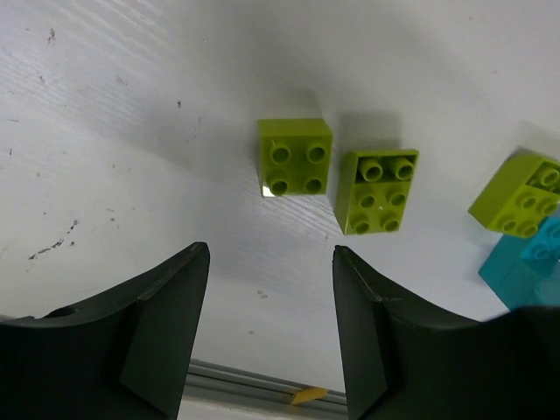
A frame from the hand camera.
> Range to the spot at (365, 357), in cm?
Maybe 8.6 cm.
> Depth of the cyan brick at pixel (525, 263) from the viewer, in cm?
21.2 cm, roughly.
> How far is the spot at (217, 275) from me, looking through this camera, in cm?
Close to 21.3 cm.
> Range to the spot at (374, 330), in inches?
Close to 3.0 in.
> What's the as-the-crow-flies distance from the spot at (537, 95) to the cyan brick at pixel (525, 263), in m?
0.101 m or so.
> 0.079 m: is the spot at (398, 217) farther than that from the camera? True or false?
true
